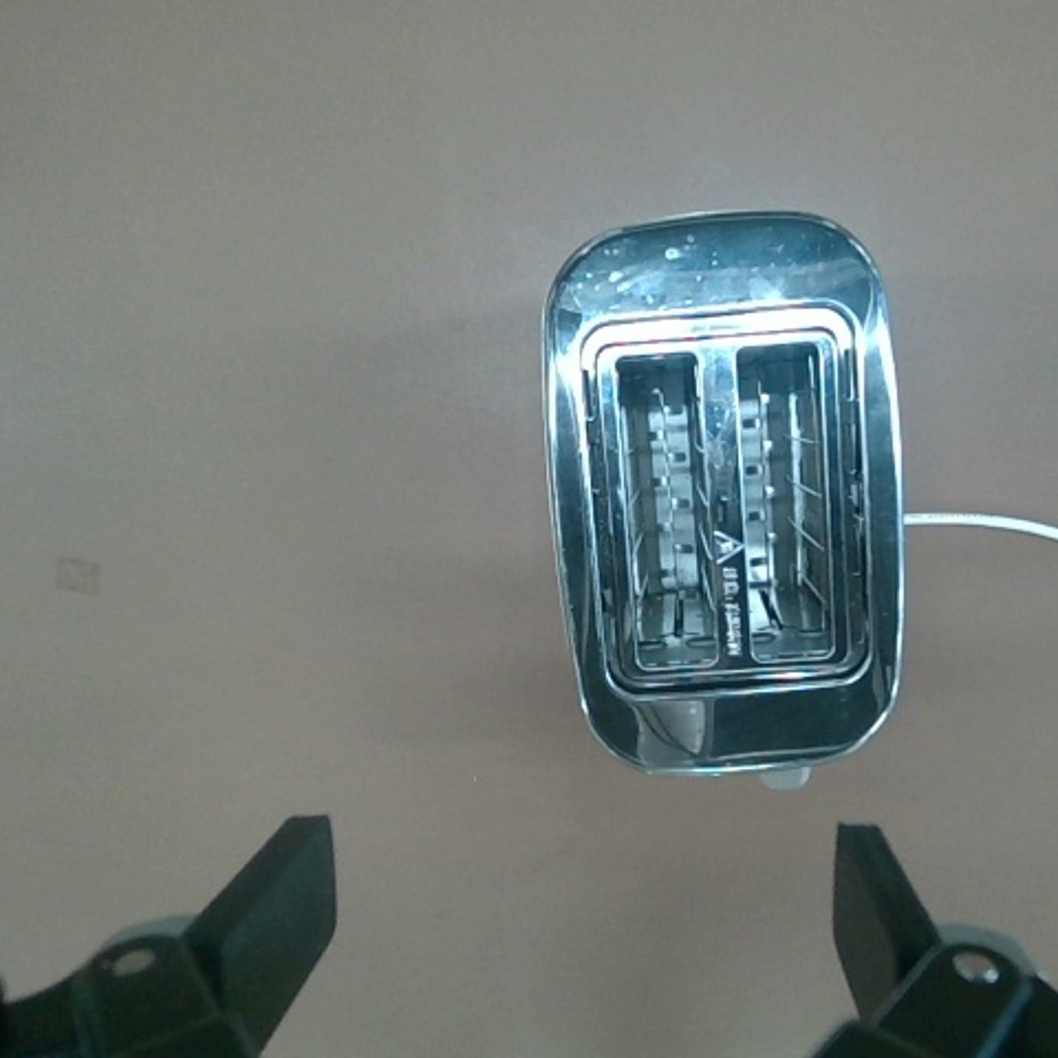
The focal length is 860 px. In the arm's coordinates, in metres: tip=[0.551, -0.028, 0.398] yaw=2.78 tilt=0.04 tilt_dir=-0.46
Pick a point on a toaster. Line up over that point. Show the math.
Toaster: at (721, 492)
Spot straight below the gripper: (642, 603)
Error right in the image ≈ 0.036 m
Error up in the image ≈ 0.052 m
Image right, in the arm's axes = (cos(yaw), sin(yaw)) = (cos(2.78), sin(2.78)) = (-0.935, 0.354)
Image up, in the arm's axes = (-sin(yaw), cos(yaw)) = (-0.354, -0.935)
Move = error right * image right + error up * image up = 0.036 * (-0.935, 0.354) + 0.052 * (-0.354, -0.935) = (-0.052, -0.036) m
Goal = tip + move = (0.551, -0.028) + (-0.052, -0.036) = (0.499, -0.064) m
Distance to move = sqrt((-0.052)^2 + (-0.036)^2) = 0.063 m
Lined up before the move (within 0.02 m)? 0.063 >= 0.02, so no
